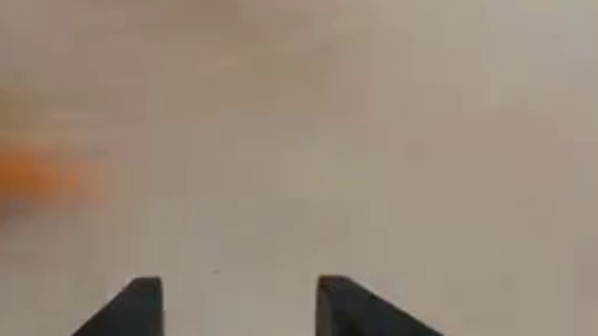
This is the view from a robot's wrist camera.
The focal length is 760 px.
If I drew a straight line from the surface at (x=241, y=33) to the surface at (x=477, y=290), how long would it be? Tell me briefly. About 68 millimetres apart.
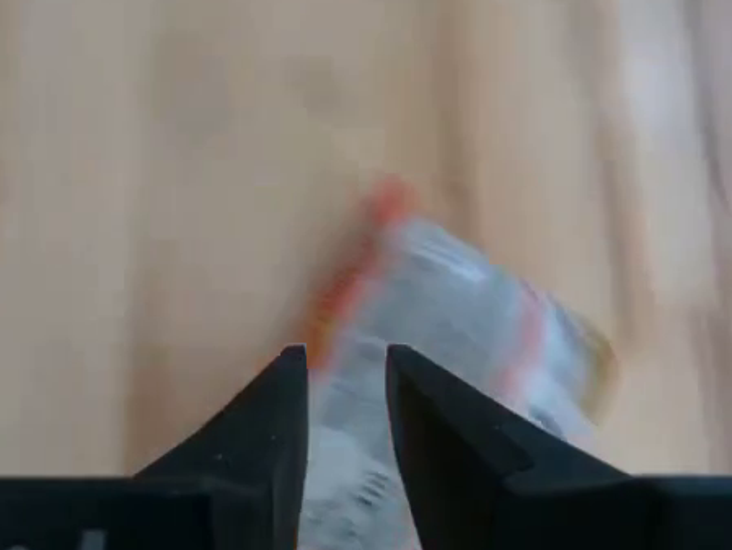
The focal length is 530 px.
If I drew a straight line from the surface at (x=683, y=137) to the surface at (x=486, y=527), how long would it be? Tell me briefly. About 269 millimetres apart.
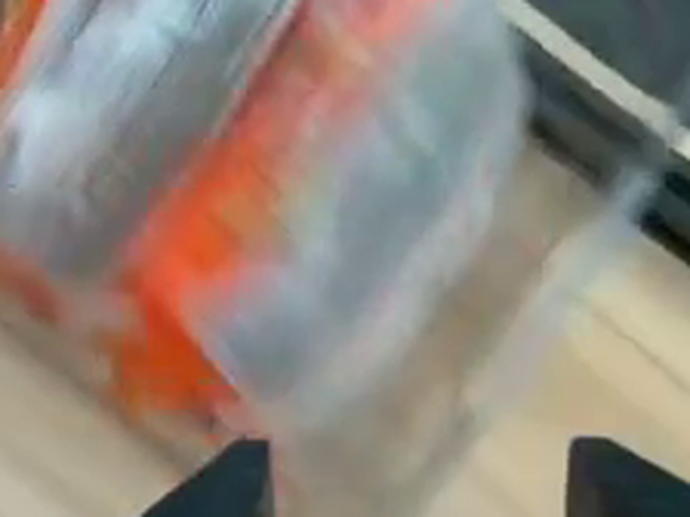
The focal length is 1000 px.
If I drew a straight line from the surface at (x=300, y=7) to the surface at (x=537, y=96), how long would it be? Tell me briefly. About 118 millimetres apart.
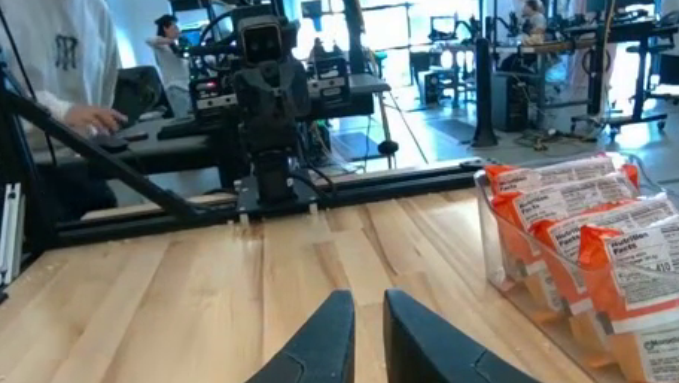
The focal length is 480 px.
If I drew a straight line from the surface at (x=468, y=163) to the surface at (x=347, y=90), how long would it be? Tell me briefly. About 358 millimetres apart.
